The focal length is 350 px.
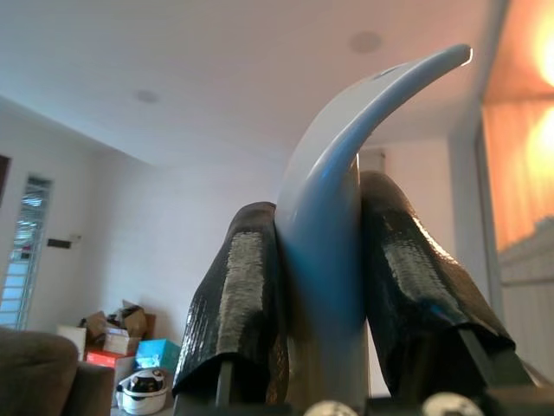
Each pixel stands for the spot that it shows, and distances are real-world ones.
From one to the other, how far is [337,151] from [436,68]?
0.03 meters

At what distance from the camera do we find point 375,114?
0.228 ft

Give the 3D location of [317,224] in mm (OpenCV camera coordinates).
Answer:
(8, 4, 70)

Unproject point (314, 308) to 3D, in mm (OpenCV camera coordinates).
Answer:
(9, 22, 76)

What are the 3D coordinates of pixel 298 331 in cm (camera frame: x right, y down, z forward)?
(0.5, 2.8, 7.9)

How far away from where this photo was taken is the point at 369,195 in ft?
0.26

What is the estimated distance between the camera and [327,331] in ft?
0.26

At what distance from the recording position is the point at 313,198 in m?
0.07

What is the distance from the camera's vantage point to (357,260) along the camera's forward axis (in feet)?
0.25

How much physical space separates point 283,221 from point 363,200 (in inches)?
0.72

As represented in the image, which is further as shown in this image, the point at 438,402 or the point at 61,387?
the point at 61,387

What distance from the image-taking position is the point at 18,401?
2.601ft

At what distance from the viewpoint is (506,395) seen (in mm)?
63

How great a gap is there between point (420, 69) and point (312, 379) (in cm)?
7.1

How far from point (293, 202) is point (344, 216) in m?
0.01

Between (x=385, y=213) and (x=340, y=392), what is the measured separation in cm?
4.5

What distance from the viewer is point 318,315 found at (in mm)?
77

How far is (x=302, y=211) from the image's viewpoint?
0.07m
